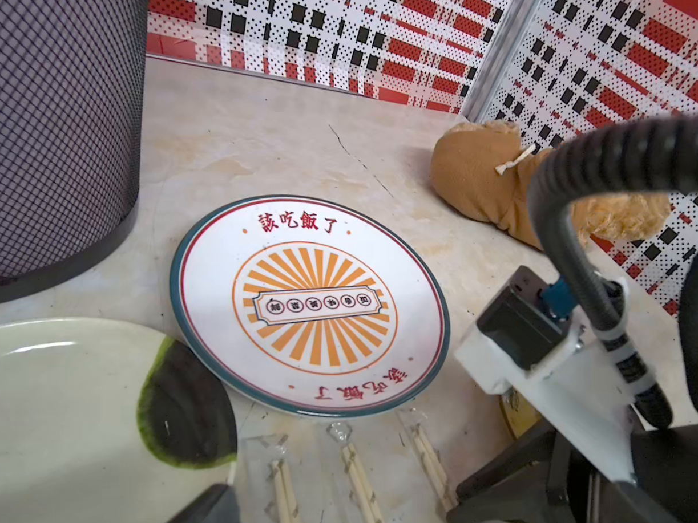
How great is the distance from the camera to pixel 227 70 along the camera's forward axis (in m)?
0.576

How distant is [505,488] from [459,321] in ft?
0.582

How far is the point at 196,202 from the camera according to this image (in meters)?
0.350

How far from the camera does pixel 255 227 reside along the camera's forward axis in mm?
330

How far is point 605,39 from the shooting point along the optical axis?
60.3 cm

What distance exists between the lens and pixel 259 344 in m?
0.262

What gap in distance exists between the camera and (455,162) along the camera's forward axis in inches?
17.75

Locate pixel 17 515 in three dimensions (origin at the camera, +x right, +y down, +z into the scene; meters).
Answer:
(-0.131, 0.097, 0.177)

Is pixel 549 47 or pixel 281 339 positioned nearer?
pixel 281 339

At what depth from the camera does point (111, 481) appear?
19.2 cm

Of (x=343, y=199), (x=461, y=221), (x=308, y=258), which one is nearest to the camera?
(x=308, y=258)

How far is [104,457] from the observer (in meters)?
0.199

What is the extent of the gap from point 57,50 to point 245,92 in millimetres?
338

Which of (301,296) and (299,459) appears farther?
(301,296)

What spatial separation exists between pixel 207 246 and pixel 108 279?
0.059 m

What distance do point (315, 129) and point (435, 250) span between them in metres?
0.221

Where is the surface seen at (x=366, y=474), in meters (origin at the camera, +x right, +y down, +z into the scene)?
(0.011, 0.116, 0.219)

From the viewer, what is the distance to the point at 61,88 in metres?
0.209

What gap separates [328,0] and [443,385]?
0.555 metres

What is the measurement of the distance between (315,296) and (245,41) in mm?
442

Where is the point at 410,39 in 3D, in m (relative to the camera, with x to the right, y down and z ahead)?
(0.112, -0.360, 0.682)

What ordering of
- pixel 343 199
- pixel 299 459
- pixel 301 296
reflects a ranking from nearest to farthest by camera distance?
1. pixel 299 459
2. pixel 301 296
3. pixel 343 199

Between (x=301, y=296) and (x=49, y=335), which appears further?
(x=301, y=296)
